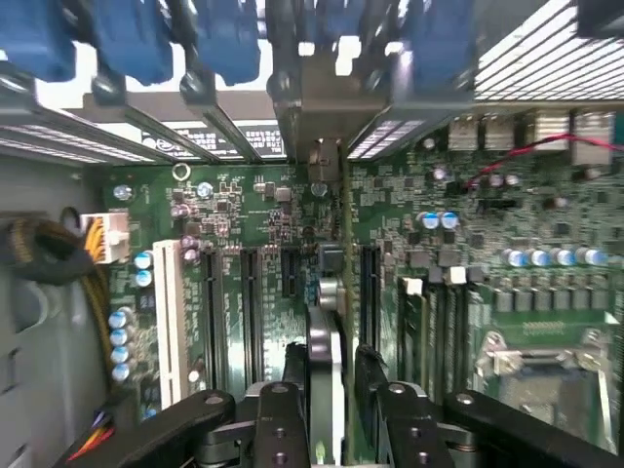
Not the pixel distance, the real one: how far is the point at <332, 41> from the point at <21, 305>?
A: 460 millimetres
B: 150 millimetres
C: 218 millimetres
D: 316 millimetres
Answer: B
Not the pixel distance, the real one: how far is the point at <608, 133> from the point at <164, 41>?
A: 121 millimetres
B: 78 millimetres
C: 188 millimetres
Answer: C
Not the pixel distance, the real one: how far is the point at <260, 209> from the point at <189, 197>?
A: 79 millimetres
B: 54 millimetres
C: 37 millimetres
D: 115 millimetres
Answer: C
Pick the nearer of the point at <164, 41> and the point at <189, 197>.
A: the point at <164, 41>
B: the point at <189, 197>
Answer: A
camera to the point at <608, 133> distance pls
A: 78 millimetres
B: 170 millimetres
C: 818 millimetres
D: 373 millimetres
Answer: B
